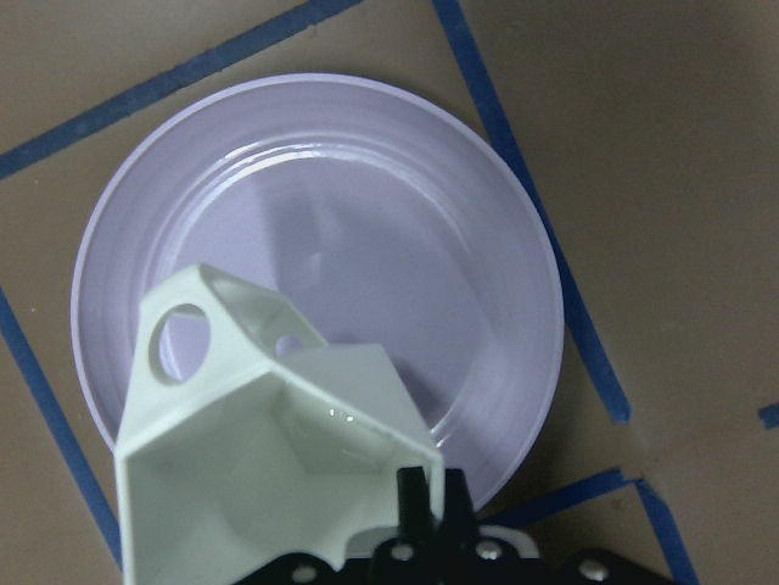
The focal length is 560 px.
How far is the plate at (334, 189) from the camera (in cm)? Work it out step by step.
Actual size ≈ 19.8 cm
Edges: (83, 238), (562, 315)
Size in pixels = sqrt((562 - 83)^2 + (315 - 238)^2) = 485 px
Depth = focal length * actual size / size in pixels = 560 * 19.8 / 485 = 22.9 cm
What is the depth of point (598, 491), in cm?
25.5
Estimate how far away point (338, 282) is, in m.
0.25
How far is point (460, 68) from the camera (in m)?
0.24
